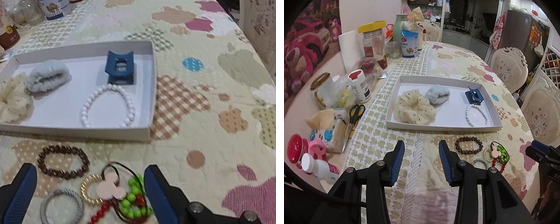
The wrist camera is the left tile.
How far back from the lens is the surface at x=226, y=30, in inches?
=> 17.6in
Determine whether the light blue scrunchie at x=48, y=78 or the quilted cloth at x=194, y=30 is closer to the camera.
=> The light blue scrunchie
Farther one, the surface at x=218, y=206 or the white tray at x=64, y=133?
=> The white tray at x=64, y=133
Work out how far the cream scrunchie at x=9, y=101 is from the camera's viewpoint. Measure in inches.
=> 11.8in
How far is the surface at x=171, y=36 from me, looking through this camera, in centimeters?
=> 43.6cm
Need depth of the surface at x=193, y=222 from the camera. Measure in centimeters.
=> 7.5cm
